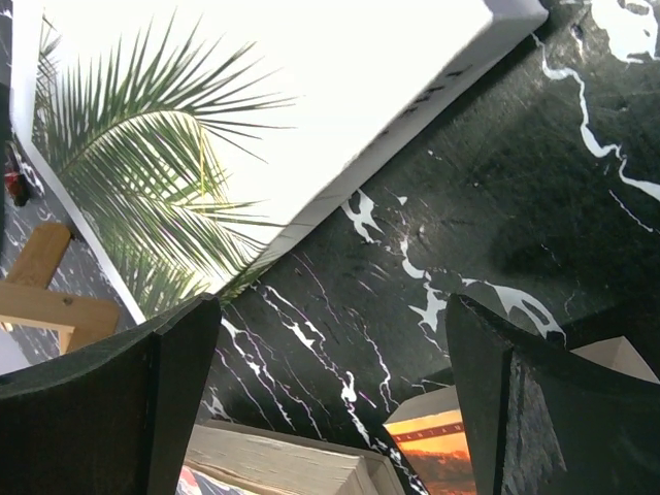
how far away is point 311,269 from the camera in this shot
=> 22 cm.
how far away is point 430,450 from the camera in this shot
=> 18 cm.
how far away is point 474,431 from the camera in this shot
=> 11 cm.
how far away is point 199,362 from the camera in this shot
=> 13 cm.
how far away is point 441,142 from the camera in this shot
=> 15 cm.
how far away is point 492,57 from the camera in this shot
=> 12 cm.
